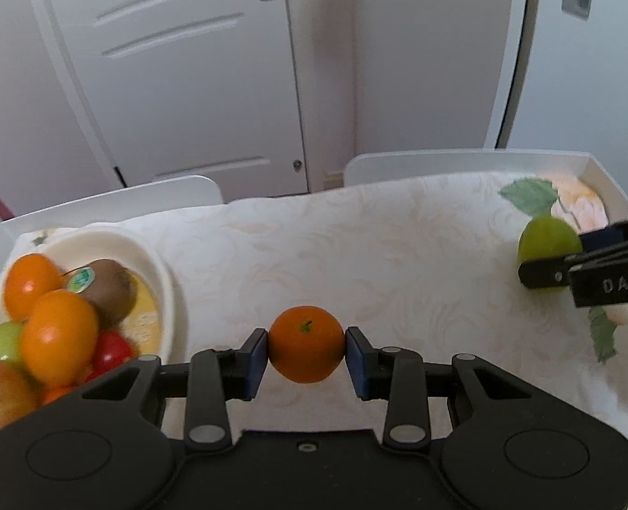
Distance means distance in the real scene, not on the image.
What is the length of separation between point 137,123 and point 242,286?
111.8 centimetres

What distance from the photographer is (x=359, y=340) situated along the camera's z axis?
0.409 feet

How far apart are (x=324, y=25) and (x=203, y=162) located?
67.5 cm

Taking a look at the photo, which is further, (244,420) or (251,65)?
(251,65)

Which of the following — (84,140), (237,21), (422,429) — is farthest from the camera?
(84,140)

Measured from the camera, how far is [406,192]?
0.273 m

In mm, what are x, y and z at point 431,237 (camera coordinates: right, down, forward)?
(90, -14, 249)

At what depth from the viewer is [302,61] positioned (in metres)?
0.958

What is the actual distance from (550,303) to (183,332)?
262 mm

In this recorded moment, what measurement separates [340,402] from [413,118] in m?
0.539

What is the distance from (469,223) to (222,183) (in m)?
1.206

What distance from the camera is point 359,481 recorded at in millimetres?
48

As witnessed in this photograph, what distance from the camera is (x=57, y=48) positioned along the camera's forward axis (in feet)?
2.379

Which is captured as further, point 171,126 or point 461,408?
point 171,126

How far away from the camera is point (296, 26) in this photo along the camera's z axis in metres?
0.862

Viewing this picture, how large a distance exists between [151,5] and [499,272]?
111.3 cm

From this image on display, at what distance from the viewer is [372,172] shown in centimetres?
27.1

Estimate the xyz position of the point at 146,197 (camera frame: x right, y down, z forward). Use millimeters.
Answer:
(-144, -50, 266)

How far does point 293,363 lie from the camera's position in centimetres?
13.9

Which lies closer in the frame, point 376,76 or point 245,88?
point 376,76

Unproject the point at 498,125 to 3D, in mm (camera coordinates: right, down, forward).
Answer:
(208, -146, 323)

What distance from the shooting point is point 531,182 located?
10.53 inches

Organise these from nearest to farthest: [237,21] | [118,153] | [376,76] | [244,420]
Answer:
[244,420]
[376,76]
[237,21]
[118,153]
